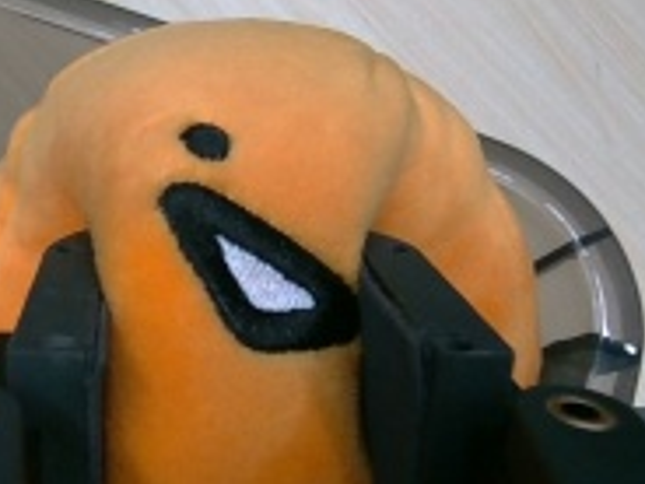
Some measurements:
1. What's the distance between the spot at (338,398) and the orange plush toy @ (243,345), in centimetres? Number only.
1.3
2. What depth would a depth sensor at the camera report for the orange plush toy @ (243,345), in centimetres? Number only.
8.5
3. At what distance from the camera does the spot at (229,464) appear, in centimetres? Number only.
8.4
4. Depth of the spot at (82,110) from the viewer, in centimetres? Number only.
10.4
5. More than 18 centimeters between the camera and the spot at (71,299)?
no
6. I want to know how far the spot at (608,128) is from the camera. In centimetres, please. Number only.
33.9
